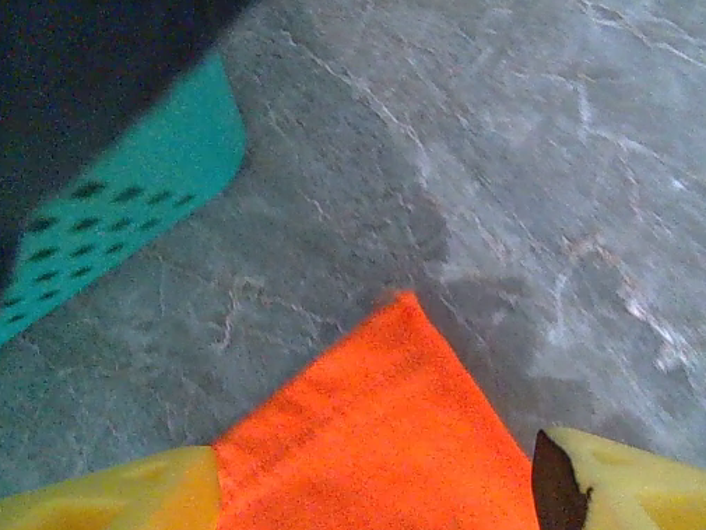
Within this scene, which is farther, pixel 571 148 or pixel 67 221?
pixel 571 148

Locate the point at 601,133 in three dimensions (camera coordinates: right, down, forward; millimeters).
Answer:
(62, -33, 134)

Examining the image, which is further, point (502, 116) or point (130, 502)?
point (502, 116)

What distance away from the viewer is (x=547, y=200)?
13.5cm

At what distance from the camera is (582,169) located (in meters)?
0.134

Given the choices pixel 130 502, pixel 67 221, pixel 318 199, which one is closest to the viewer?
pixel 130 502

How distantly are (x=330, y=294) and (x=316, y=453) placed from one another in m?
0.041

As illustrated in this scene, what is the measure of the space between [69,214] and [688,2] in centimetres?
15.0

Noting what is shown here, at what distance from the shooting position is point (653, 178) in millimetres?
131

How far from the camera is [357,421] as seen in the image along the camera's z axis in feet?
0.456

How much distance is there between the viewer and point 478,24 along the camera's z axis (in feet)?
0.470

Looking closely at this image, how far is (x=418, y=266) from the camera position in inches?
5.52

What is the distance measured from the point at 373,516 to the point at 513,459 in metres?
0.037

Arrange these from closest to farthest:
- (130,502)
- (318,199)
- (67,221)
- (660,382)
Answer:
(130,502) < (67,221) < (660,382) < (318,199)

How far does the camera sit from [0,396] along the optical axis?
0.528ft

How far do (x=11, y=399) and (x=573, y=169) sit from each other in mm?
167

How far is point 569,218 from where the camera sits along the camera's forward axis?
0.438ft

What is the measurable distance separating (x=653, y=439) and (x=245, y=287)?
4.21 inches

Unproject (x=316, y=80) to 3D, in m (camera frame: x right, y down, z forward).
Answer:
(-0.010, -0.051, 0.151)

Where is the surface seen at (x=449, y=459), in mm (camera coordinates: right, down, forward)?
(23, 47, 133)

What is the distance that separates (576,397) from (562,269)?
0.031 metres

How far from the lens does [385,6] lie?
14.9 centimetres
